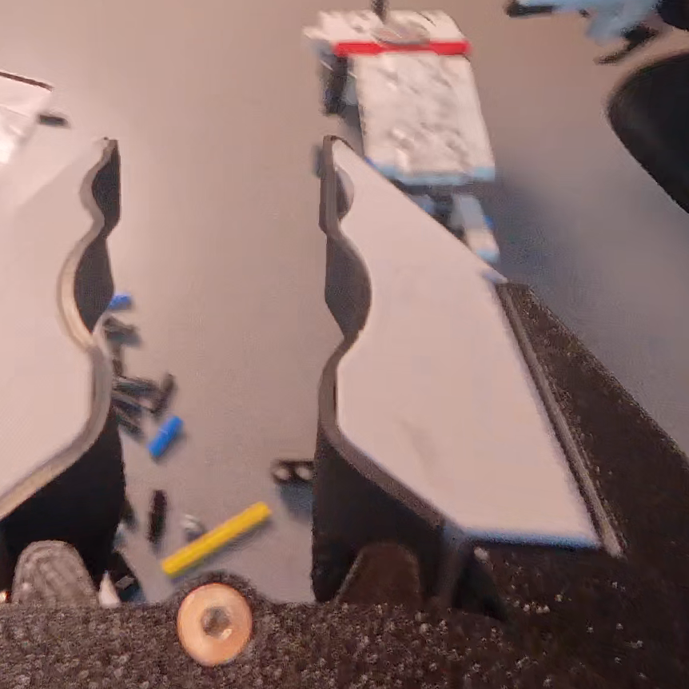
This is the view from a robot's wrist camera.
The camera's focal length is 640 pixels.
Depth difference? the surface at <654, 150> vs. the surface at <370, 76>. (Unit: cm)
11

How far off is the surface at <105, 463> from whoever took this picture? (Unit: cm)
7

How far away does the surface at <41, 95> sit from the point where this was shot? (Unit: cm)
31

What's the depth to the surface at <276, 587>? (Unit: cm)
23

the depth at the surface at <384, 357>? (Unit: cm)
9

